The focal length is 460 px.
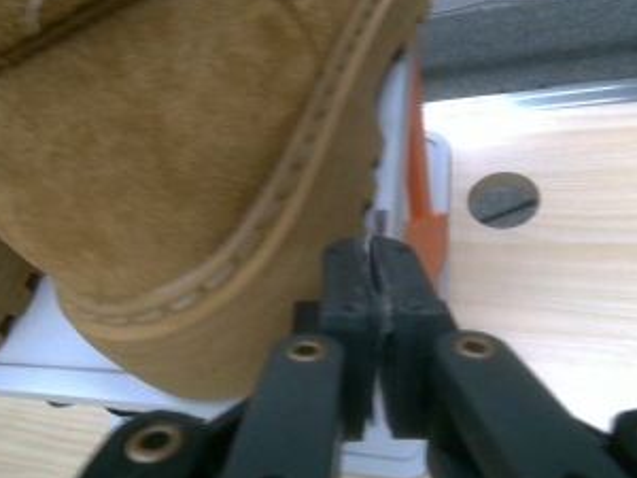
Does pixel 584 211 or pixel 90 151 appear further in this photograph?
pixel 584 211

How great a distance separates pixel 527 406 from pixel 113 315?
108 mm

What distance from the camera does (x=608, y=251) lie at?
0.29 m

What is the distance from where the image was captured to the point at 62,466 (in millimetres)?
352

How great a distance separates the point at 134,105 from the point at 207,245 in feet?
0.12

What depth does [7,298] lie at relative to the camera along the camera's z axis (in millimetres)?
187

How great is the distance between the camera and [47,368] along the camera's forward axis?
175 mm

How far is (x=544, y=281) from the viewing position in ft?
0.96

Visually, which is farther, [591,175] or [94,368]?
[591,175]

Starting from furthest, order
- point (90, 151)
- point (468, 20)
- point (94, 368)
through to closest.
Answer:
point (468, 20) > point (94, 368) > point (90, 151)

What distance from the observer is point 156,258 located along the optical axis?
0.12 meters

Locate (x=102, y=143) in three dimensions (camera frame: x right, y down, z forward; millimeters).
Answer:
(-50, -22, 107)

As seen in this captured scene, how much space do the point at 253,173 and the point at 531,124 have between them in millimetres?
306

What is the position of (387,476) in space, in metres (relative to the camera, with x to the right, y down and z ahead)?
(0.041, 0.140, 0.268)

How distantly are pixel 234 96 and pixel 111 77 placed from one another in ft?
0.09

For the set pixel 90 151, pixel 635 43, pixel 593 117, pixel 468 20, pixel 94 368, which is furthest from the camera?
pixel 468 20

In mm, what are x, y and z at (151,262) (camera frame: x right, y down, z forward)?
(-43, 6, 121)

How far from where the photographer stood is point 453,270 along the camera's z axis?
319mm

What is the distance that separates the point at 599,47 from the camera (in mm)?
1172

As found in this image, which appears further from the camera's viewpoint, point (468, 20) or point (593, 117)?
point (468, 20)

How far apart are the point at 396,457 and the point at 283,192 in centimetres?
20.5

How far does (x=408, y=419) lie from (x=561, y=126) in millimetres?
334

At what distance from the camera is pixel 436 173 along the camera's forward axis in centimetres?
35.5
